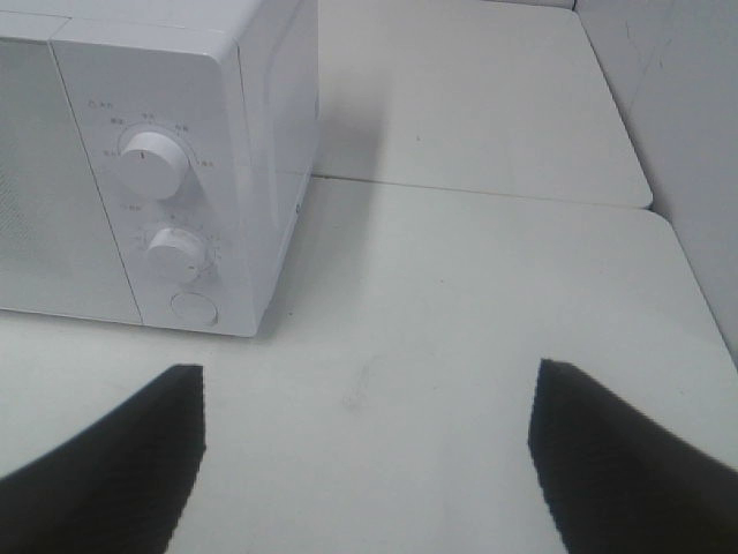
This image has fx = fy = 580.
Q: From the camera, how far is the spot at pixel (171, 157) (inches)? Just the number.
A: 13.2
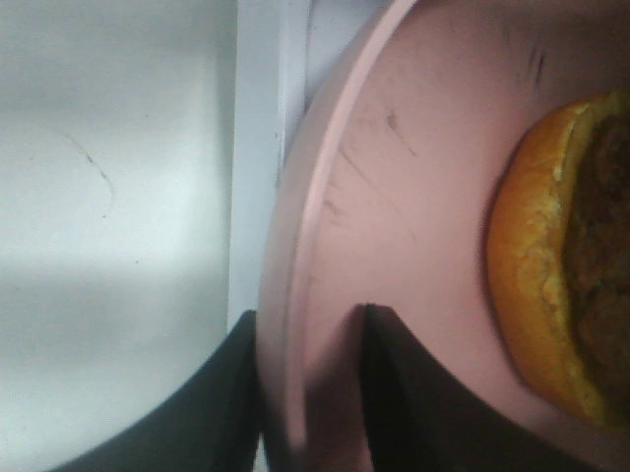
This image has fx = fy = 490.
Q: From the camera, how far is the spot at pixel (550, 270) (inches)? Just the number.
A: 5.7
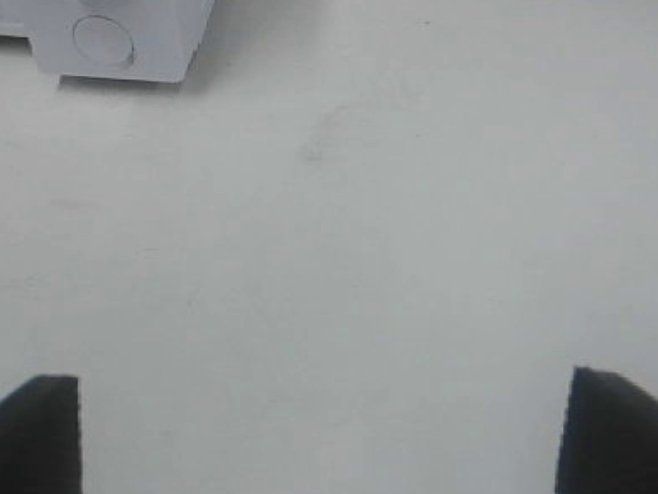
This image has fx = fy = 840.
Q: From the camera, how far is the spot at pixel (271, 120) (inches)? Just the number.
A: 20.7
